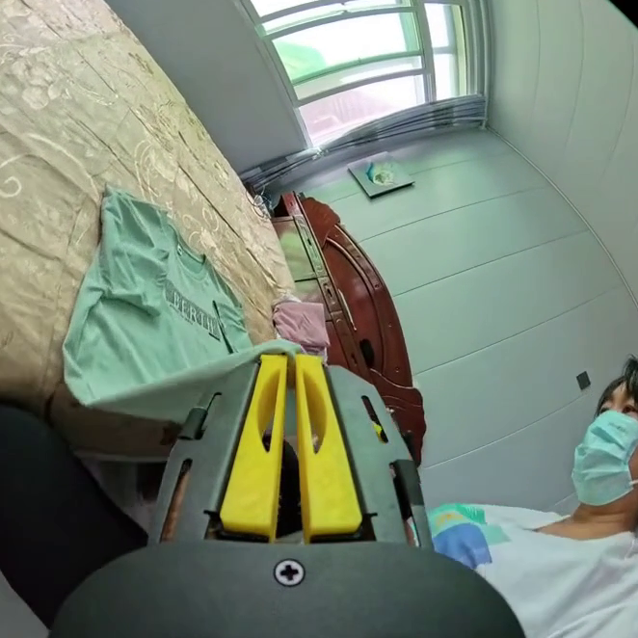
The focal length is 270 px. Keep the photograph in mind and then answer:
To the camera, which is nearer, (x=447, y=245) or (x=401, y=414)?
(x=401, y=414)

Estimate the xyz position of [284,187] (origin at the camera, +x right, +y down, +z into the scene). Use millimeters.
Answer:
(-340, -1443, 2813)

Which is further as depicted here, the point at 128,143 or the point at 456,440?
the point at 456,440

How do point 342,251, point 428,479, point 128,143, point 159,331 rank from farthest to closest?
point 342,251, point 428,479, point 128,143, point 159,331

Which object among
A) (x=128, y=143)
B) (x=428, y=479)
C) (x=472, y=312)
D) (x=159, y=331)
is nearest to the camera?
(x=159, y=331)

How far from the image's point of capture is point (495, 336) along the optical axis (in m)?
1.77

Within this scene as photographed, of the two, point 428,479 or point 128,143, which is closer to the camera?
point 128,143

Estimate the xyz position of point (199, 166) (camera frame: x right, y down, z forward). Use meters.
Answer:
(-0.539, -0.751, 1.130)

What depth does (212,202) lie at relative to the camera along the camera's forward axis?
1103mm

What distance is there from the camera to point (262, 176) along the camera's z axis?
2619 millimetres

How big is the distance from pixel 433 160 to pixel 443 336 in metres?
1.95

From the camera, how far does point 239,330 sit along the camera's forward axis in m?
0.85

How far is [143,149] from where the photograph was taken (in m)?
0.65

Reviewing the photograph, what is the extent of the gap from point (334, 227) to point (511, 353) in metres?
1.74

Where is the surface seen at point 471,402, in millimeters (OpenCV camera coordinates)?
(1058, 527, 1656)

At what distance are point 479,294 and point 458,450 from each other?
1140 millimetres

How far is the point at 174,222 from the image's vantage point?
0.73m

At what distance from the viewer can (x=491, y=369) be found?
1697 millimetres

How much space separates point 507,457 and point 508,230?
1819 mm

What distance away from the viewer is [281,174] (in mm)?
2684

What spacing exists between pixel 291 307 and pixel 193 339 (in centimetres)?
89.2

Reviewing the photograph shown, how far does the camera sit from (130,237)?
470mm

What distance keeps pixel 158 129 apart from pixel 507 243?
2491 mm
